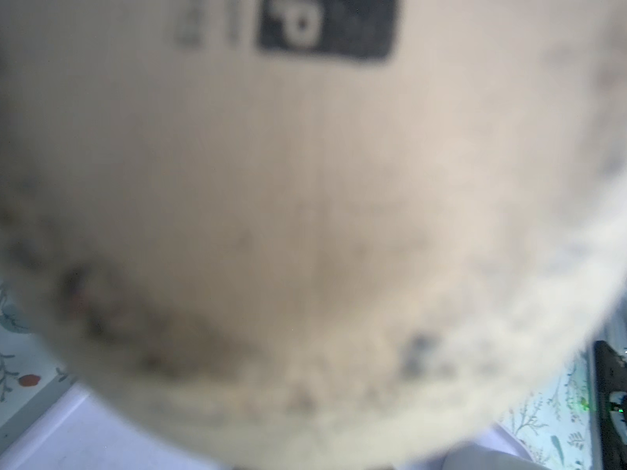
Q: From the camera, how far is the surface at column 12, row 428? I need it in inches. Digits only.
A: 5.8
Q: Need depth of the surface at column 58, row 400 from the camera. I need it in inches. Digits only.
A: 6.0
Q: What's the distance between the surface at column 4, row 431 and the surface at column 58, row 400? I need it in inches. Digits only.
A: 1.1
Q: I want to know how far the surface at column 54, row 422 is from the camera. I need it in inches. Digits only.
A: 6.0
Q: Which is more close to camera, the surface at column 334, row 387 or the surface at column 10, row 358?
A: surface at column 334, row 387
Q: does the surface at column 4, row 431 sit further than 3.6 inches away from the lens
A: yes
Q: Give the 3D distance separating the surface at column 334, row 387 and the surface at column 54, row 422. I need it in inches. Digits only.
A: 7.9
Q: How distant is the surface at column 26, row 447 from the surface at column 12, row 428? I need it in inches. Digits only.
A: 0.6
